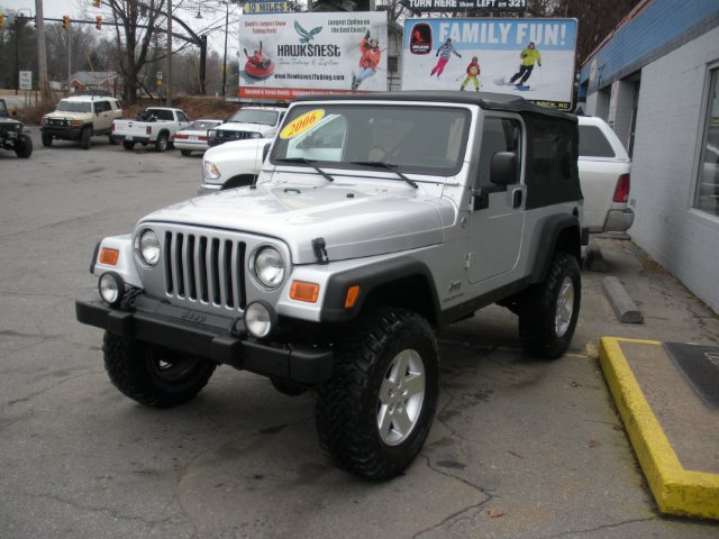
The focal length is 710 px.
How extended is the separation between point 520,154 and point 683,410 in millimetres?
2051

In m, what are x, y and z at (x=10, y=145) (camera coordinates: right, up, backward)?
(-11.00, 3.91, -22.52)

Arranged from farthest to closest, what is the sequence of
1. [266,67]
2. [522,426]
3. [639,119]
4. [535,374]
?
[266,67] → [639,119] → [535,374] → [522,426]

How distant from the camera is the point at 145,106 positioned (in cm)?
4216

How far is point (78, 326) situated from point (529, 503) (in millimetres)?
4400

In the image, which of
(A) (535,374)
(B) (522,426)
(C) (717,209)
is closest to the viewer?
(B) (522,426)

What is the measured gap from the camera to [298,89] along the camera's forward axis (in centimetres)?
2783

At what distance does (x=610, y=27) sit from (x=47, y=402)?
3292 cm

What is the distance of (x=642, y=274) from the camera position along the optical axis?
32.0 ft

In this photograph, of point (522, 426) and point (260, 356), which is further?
point (522, 426)

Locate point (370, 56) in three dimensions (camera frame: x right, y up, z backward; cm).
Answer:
(40, 807, -2706)

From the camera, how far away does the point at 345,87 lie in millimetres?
27422

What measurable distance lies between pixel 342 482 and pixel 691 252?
659 centimetres

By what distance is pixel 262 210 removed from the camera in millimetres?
3791

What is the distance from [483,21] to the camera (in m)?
15.9

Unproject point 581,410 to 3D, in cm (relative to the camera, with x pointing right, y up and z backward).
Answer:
(152, -96, -489)

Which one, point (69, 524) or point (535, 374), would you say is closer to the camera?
point (69, 524)

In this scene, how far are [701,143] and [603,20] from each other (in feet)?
88.7

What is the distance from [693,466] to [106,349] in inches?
131

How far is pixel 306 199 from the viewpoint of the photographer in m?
4.18

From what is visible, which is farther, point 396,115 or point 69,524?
point 396,115

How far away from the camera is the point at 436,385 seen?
4.02 m

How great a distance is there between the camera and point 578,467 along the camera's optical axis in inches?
158
